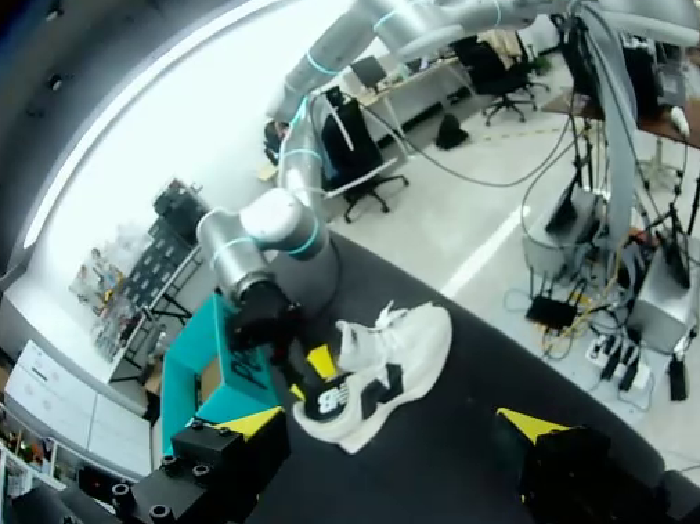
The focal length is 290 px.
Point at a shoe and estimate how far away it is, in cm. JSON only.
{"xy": [408, 349], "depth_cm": 43.6}
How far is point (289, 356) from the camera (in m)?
0.43
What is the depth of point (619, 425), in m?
0.28
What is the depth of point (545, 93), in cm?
258.2
